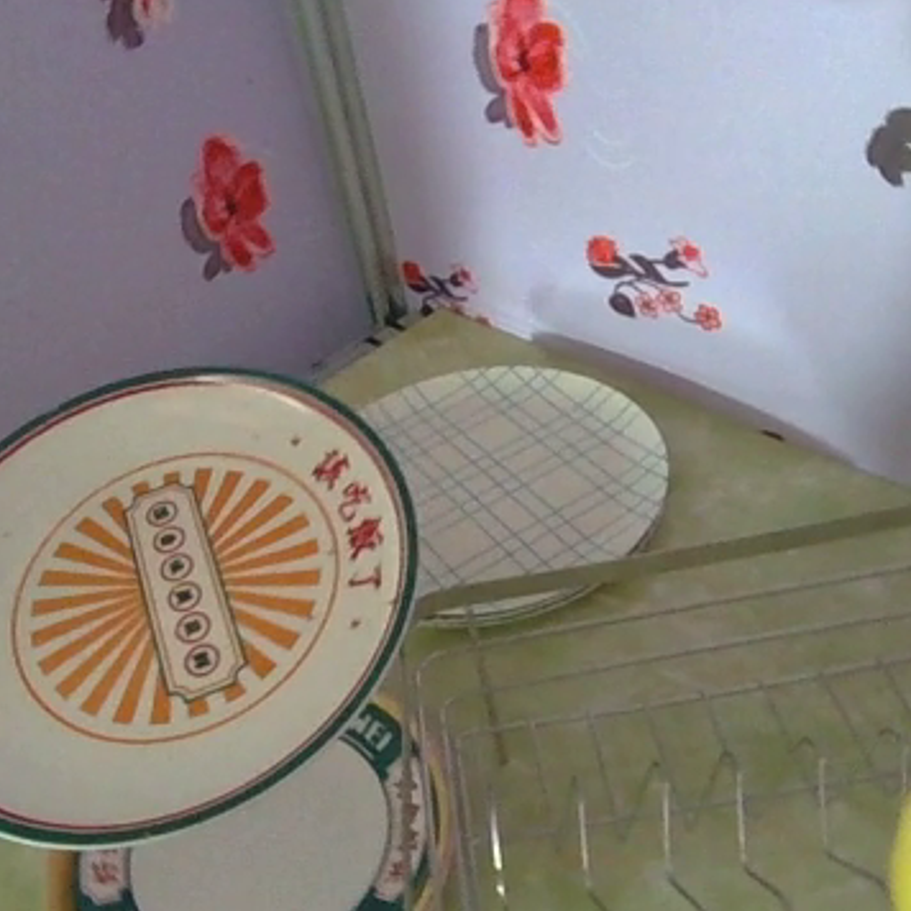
Prompt: how far left or right do the fingers have to go to be in line with the small white sunburst plate at (175, 569)
Response: Left by 3.2 inches.

Prompt: How far must you still advance to be level with the small white sunburst plate at (175, 569)?
Response: 8.7 inches.

